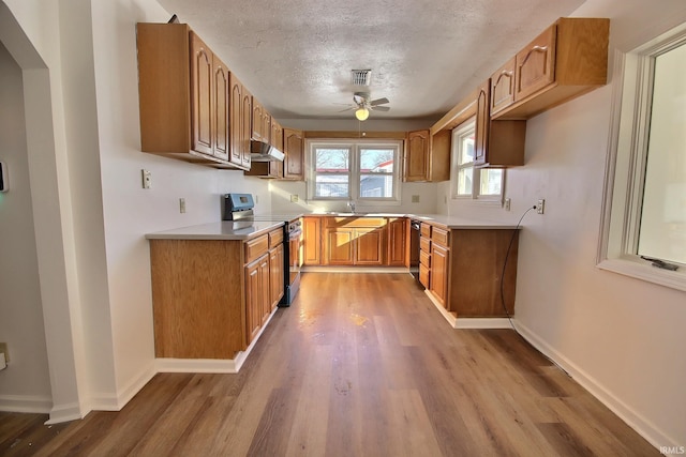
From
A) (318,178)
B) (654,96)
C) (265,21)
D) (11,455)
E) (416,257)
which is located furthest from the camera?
(318,178)

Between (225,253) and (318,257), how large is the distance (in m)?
2.59

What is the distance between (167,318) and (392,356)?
1.53 metres

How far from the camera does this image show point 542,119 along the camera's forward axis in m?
2.24

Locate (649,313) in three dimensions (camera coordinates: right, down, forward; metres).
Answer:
(1.47, 0.41, 1.43)

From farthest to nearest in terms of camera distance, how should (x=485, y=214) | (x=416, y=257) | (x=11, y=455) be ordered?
(x=416, y=257)
(x=485, y=214)
(x=11, y=455)

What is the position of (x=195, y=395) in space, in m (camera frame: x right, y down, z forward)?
(-0.84, 0.96, 1.70)

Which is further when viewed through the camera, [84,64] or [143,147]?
[143,147]

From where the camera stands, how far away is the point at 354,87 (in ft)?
10.9

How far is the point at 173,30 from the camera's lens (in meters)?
1.68

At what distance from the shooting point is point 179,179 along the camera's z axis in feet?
7.19

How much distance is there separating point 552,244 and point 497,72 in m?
1.37

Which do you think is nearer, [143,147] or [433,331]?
[143,147]

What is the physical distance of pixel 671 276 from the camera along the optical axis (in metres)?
1.32

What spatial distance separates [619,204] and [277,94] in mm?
3452

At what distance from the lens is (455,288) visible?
2617 mm

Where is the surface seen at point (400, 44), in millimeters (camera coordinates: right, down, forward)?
(458, -1473, 2375)

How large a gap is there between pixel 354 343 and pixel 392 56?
7.98ft

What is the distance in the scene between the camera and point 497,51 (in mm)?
2527

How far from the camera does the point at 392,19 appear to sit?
80.7 inches

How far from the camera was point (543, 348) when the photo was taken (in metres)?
2.19

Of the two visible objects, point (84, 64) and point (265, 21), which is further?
point (265, 21)

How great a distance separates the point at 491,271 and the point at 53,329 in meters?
2.98
